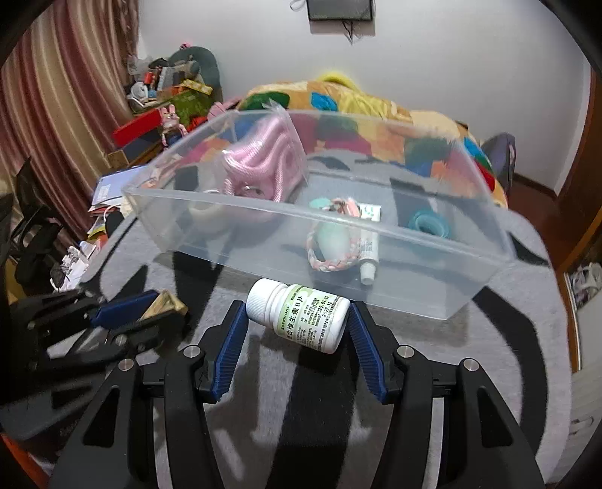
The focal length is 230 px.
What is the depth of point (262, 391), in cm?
11.6
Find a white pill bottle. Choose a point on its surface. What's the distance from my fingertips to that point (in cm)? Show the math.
Where the fingertips would meet: at (297, 313), depth ≈ 12.9 cm
White pill bottle: at (308, 316), depth ≈ 10.0 cm
Ahead = object depth − fingertip depth = 10.0 − 12.9 = -2.9 cm
Right of the fingertips ≈ 0.5 cm
Down from the fingertips ≈ -0.7 cm
Distance = √(ahead² + right² + down²) = √((-2.9)² + 0.5² + (-0.7)²) = 3.0 cm
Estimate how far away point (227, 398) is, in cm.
11.4
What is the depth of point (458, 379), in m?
0.058
